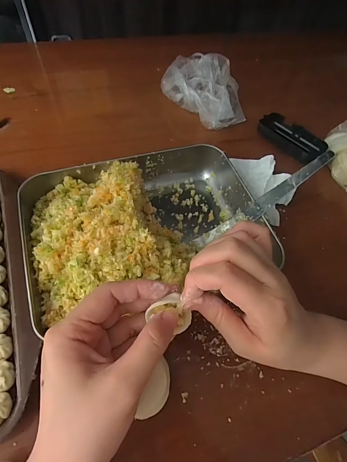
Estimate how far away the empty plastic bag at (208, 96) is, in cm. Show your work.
Edges: (161, 88), (238, 88)
True size ≈ 13.5 cm
Size in the image = 238 - 161 = 77 px
Focal length ≈ 270 px
Depth = focal length * true size / size in the image = 270 * 13.5 / 77 = 47.3 cm
